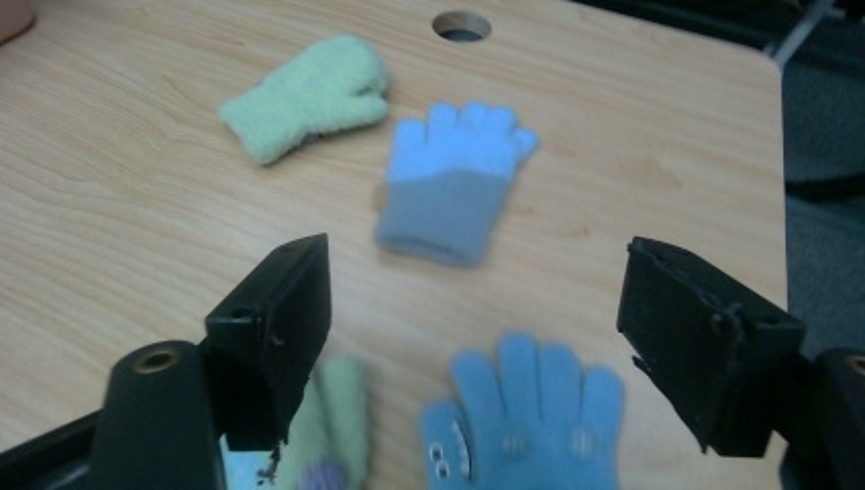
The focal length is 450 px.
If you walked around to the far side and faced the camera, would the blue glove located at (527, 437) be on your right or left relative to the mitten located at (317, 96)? Left.
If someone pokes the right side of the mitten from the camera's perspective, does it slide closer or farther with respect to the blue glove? Farther.
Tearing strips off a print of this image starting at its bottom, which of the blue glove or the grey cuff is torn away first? The blue glove.
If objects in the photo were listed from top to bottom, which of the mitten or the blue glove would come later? The blue glove.
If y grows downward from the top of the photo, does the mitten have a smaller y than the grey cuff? Yes.
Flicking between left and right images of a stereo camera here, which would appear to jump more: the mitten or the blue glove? The blue glove.
